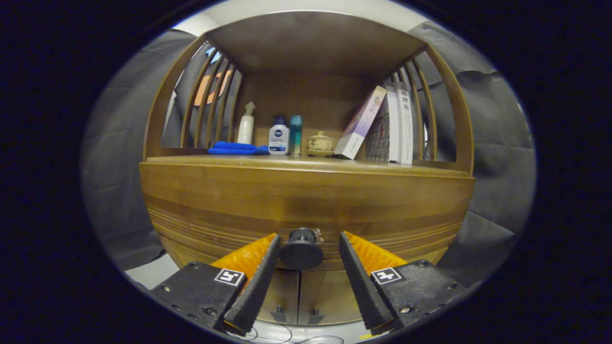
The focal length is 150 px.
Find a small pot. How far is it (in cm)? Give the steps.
Pixel: (319, 141)
Opposite edges: (307, 139), (332, 141)
Size in pixels = √((332 − 307)² + (141 − 139)²) = 25 px
Actual size ≈ 7.1 cm
Depth = focal length × actual size ÷ size in pixels = 150 × 7.1 ÷ 25 = 42.6 cm
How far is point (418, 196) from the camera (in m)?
0.148
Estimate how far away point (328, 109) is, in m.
0.480
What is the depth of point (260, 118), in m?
0.480
